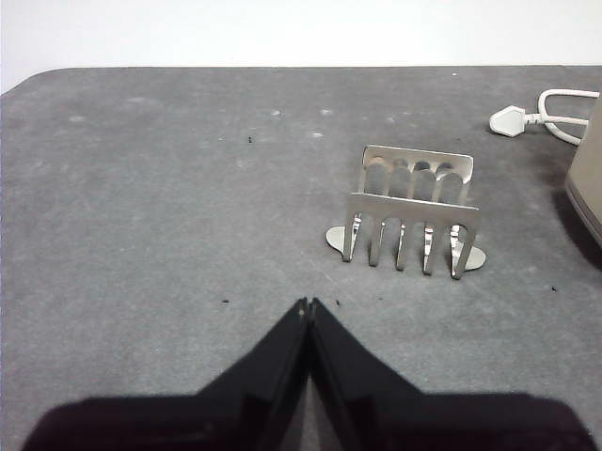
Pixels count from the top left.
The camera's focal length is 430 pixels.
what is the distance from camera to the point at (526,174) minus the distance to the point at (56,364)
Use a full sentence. Measured from the camera, the point at (526,174) sits behind the point at (56,364) by 18 cm.
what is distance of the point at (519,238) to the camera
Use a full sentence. The scene depth at the point at (519,238) is 34 cm.
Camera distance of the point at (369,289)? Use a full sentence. The estimated depth of the point at (369,289) from the camera is 29 cm.
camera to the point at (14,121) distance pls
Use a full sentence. The point at (14,121) appears at a camera distance of 50 cm.
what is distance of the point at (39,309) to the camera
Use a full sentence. The photo places the point at (39,309) at a depth of 27 cm.
